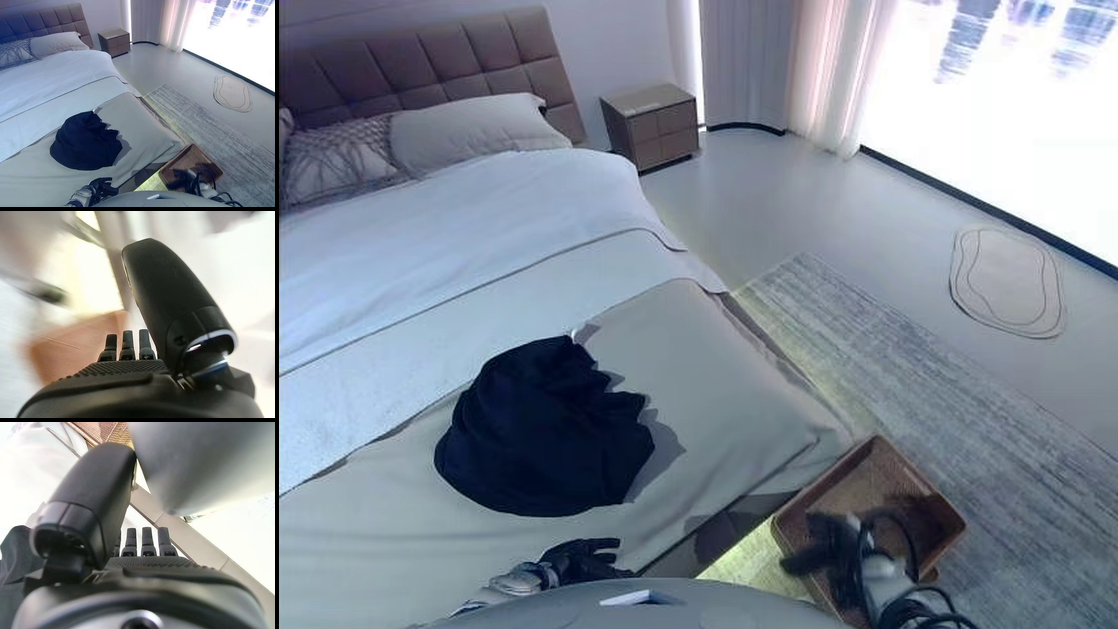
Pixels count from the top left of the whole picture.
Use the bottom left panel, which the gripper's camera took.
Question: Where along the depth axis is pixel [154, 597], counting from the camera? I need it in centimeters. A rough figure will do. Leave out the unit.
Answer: 5

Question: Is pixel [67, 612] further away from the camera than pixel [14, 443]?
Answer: no

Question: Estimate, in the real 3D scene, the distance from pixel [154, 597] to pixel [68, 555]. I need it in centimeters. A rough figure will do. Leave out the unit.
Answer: 4

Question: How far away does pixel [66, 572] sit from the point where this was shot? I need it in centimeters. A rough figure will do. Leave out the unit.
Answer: 5

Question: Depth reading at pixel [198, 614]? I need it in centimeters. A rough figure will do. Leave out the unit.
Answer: 5

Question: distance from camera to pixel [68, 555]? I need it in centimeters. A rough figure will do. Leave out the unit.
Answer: 5

